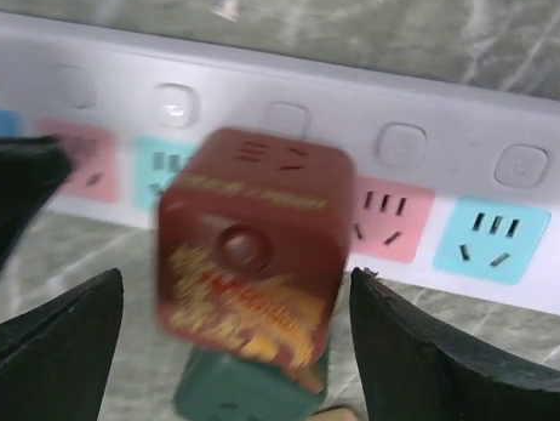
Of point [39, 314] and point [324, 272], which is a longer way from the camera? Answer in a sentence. Between point [39, 314] and point [324, 272], the object deeper in the scene is point [324, 272].
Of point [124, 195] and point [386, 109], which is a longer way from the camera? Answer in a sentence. Between point [124, 195] and point [386, 109], the object deeper in the scene is point [124, 195].
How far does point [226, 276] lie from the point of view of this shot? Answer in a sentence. By my estimate, point [226, 276] is 13.8 cm from the camera.
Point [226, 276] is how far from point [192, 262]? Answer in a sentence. Measured in 3D, the distance from point [192, 262] to point [226, 276] is 1.1 cm.
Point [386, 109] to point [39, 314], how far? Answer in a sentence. Between point [386, 109] and point [39, 314], the distance is 12.6 cm.
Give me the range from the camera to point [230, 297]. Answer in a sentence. Point [230, 297] appears at a camera distance of 14.1 cm.
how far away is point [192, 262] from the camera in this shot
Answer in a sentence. The depth at point [192, 262] is 13.7 cm.
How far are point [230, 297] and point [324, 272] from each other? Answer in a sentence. The straight-line distance between point [230, 297] and point [324, 272] is 2.9 cm.
